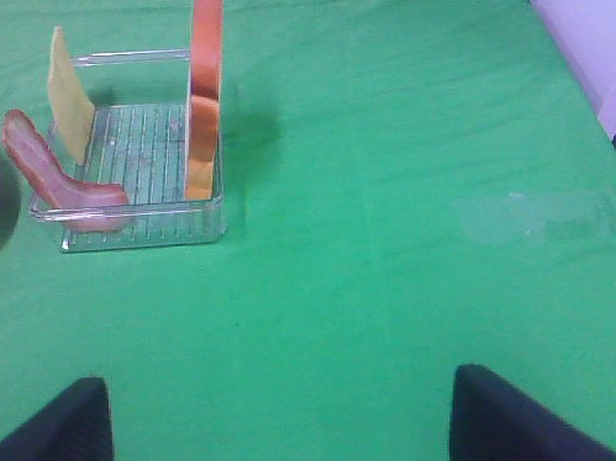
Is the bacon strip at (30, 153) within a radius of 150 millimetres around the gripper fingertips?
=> no
